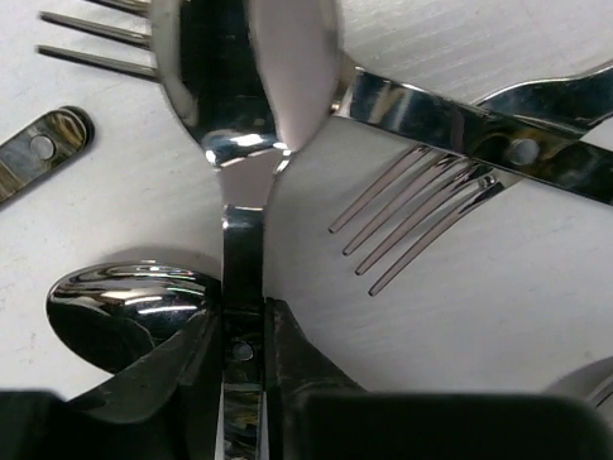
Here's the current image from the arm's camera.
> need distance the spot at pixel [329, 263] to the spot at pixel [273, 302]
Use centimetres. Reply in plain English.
In the real scene, the spot at pixel [329, 263] and the spot at pixel [273, 302] are separated by 2.0 centimetres, point to point.
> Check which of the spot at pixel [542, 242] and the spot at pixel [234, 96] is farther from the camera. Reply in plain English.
In terms of distance to the camera, between the spot at pixel [542, 242] and the spot at pixel [234, 96] the larger belongs to the spot at pixel [542, 242].
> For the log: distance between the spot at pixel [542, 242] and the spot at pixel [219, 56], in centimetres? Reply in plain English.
Measured in 3D, the distance from the spot at pixel [542, 242] to the spot at pixel [219, 56] is 10.0 centimetres.
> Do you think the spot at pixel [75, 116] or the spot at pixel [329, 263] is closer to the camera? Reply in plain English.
Measured from the camera, the closer of the spot at pixel [75, 116] and the spot at pixel [329, 263] is the spot at pixel [75, 116].
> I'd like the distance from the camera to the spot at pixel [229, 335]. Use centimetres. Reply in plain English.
Along the camera's viewing axis, the spot at pixel [229, 335] is 14.0 centimetres out.
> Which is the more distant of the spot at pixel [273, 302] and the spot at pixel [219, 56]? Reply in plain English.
Between the spot at pixel [273, 302] and the spot at pixel [219, 56], the object deeper in the scene is the spot at pixel [273, 302].
